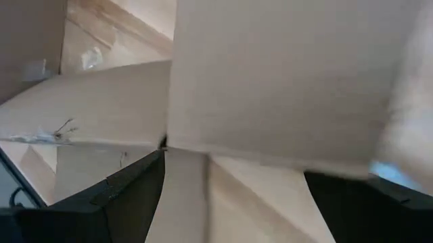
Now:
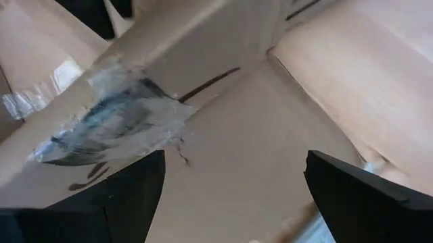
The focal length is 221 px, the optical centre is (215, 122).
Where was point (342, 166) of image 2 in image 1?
on the gripper
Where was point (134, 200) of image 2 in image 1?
on the gripper
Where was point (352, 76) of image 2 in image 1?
out of view
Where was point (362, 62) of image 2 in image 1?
out of view
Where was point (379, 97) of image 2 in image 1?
out of view
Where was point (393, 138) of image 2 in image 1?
out of view
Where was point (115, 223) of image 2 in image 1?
on the gripper
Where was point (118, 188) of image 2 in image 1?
on the gripper
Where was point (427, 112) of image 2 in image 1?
out of view
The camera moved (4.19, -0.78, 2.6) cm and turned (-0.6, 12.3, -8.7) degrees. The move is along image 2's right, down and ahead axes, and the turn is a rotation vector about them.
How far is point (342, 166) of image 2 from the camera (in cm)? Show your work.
In image 1: it moves with the camera, so can't triangulate
Depth by eye ≈ 8.3 cm
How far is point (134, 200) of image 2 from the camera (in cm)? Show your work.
In image 1: it moves with the camera, so can't triangulate
Depth by eye ≈ 7.3 cm
